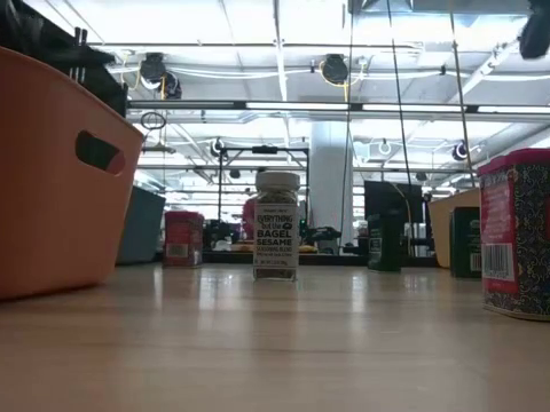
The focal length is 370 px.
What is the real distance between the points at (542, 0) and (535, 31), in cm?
3.3
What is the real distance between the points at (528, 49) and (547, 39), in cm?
2.1
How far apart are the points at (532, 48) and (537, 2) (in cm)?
5.2
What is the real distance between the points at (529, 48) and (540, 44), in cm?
1.1
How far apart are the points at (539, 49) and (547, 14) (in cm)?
4.0
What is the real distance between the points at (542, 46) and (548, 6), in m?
0.04
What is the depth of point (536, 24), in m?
0.47
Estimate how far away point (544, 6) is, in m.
0.45
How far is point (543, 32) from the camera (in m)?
0.46
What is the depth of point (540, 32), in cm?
45.6
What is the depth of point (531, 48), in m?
0.47
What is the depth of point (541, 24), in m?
0.47
